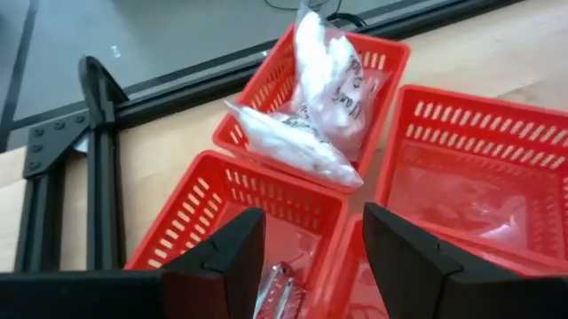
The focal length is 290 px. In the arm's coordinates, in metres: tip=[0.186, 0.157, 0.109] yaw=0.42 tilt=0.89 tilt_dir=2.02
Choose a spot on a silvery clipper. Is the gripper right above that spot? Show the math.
Silvery clipper: pixel (283, 298)
Going straight down, the gripper lands at: (307, 271)
Offset right in the image ≈ -0.017 m
Offset up in the image ≈ -0.019 m
Image right, in the arm's axes = (cos(yaw), sin(yaw)) = (cos(0.42), sin(0.42)) = (0.913, 0.408)
Image up, in the arm's axes = (-sin(yaw), cos(yaw)) = (-0.408, 0.913)
Move = offset right × image right + offset up × image up = -0.017 × (0.913, 0.408) + (-0.019) × (-0.408, 0.913) = (-0.008, -0.024) m
Goal = tip + move = (0.186, 0.157) + (-0.008, -0.024) = (0.178, 0.133) m
Length of the move = √((-0.008)² + (-0.024)²) = 0.025 m
Lined up (within 0.02 m)? 0.025 ≥ 0.02, so no
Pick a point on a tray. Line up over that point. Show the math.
Tray: pixel (293, 204)
Going straight down, the gripper lands at: (307, 271)
Offset right in the image ≈ -0.010 m
Offset up in the image ≈ 0.042 m
Image right, in the arm's axes = (cos(yaw), sin(yaw)) = (cos(0.42), sin(0.42)) = (0.913, 0.408)
Image up, in the arm's axes = (-sin(yaw), cos(yaw)) = (-0.408, 0.913)
Move = offset right × image right + offset up × image up = -0.010 × (0.913, 0.408) + 0.042 × (-0.408, 0.913) = (-0.026, 0.034) m
Goal = tip + move = (0.186, 0.157) + (-0.026, 0.034) = (0.160, 0.191) m
Length of the move = √((-0.026)² + 0.034²) = 0.043 m
Lined up already (within 0.02 m)? 0.043 ≥ 0.02, so no
